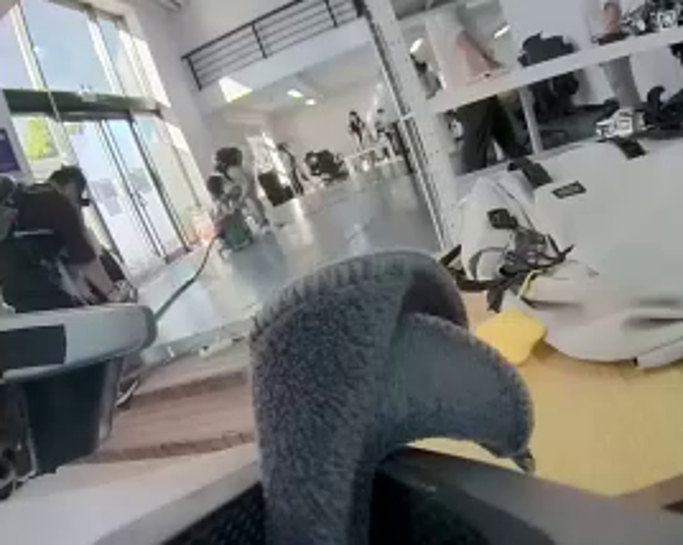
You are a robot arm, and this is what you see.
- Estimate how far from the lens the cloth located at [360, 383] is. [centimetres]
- Roughly 7.9 cm
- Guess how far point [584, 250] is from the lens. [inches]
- Roughly 15.1 in
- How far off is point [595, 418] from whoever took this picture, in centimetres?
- Roughly 26.9 cm
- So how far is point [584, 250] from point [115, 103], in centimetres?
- Roughly 628.8 cm
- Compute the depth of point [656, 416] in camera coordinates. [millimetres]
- Roughly 240 mm
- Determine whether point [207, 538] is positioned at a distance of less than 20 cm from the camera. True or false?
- True
